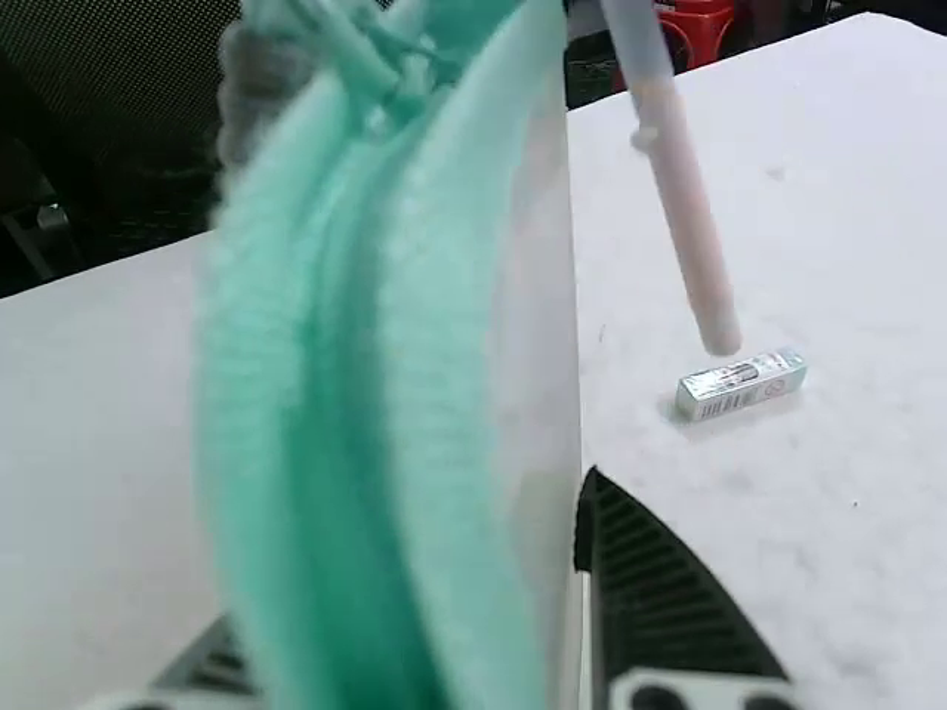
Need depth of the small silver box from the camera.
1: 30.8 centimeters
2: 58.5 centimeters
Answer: 1
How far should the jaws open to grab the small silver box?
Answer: 2.1 centimeters
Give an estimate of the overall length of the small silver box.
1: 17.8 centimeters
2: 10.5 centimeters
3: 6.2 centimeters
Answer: 3
